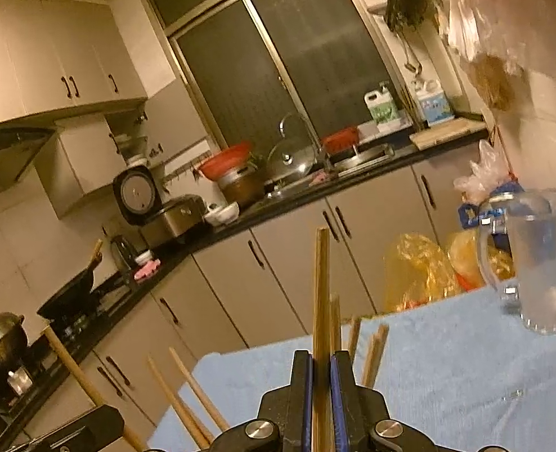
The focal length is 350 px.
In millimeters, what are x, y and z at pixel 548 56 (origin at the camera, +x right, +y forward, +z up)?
(383, 350, 273)

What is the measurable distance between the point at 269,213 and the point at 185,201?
1.547 feet

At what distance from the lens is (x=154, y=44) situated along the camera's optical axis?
1.876 m

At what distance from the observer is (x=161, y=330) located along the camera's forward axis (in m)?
1.294

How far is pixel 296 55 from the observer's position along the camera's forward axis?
1805mm

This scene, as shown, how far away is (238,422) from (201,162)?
181.4 cm

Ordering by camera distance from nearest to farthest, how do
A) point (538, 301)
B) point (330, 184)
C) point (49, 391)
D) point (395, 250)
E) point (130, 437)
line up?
point (130, 437) < point (538, 301) < point (395, 250) < point (49, 391) < point (330, 184)

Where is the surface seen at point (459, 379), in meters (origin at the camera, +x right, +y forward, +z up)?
(0.194, 0.308, -0.162)

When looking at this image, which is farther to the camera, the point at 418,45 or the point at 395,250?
the point at 418,45

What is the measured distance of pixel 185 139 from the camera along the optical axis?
2.036 meters

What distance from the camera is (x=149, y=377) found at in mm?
1145

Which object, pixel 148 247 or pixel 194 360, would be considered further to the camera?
pixel 148 247

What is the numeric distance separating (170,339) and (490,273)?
49.70 inches

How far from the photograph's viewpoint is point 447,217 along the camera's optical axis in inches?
49.18

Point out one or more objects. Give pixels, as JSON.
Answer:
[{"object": "frosted glass mug", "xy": [542, 265]}]

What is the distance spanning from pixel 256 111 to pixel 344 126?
517mm

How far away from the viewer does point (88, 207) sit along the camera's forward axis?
1768 millimetres

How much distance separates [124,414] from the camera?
974 mm
